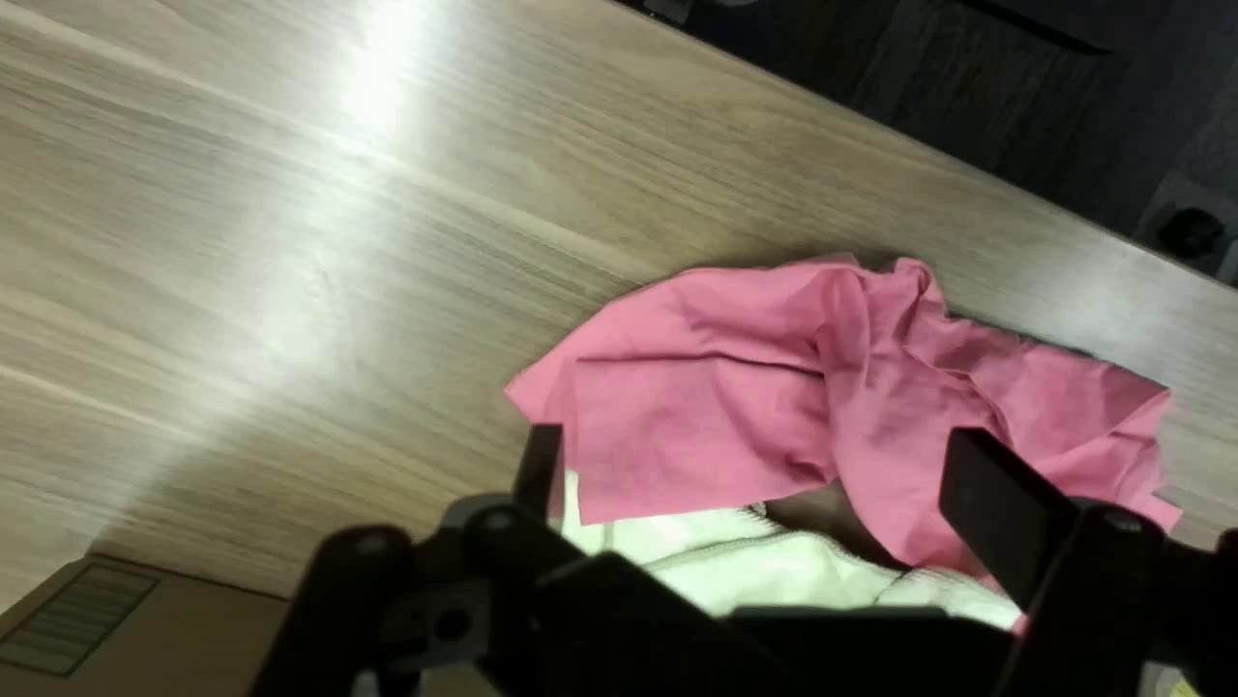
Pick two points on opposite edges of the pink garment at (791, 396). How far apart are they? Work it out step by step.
Real size ≈ 34.5 cm
Edges: (535, 363), (1156, 444)
Size in the image = √((1156 - 535)² + (444 - 363)²) = 626 px
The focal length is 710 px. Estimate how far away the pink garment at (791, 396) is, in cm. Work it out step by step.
Depth = focal length × real size / size in the image = 710 × 34.5 / 626 = 39.1 cm
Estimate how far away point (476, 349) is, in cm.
37.7
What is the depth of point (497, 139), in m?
0.347
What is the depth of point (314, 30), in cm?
33.0
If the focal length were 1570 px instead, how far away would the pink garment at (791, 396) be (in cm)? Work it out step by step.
Depth = focal length × real size / size in the image = 1570 × 34.5 / 626 = 86.5 cm
